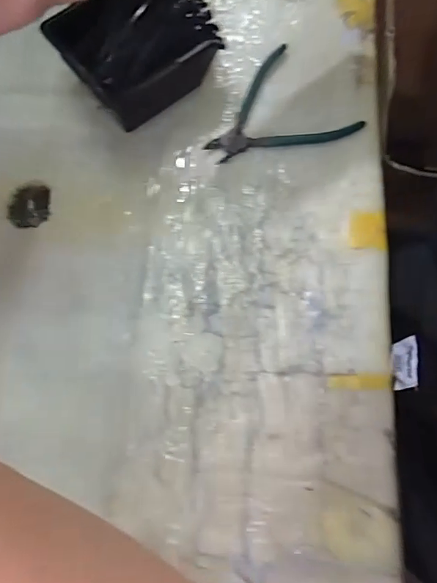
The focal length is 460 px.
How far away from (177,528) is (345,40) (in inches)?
18.79

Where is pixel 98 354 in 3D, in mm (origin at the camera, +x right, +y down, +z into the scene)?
(-99, 51, 382)

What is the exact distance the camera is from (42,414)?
36.5cm

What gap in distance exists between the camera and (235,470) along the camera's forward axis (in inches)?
14.10

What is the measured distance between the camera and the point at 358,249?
1.309 feet

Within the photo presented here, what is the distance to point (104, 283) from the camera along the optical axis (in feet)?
1.31

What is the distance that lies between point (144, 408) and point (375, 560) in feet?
0.64

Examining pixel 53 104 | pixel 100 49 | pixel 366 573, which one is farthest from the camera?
pixel 53 104

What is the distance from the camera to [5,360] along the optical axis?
0.38 meters

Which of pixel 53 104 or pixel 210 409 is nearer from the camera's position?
pixel 210 409

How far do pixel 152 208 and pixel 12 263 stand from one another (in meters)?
0.13

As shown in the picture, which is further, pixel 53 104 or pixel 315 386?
pixel 53 104

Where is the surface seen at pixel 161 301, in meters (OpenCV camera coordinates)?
(-0.049, 0.008, 0.394)

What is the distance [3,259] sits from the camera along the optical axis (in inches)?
15.98

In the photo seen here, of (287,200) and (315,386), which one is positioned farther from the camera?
(287,200)

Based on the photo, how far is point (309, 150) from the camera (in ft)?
1.39

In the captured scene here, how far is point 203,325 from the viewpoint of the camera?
0.39 m

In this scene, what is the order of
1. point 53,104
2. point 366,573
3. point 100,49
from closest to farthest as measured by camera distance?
point 366,573, point 100,49, point 53,104

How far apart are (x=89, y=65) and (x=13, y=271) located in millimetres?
199

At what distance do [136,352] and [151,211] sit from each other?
127 mm

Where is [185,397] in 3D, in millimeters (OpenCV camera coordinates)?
(-27, 84, 372)

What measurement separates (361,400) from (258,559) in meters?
0.14

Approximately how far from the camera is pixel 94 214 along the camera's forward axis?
42.0 cm
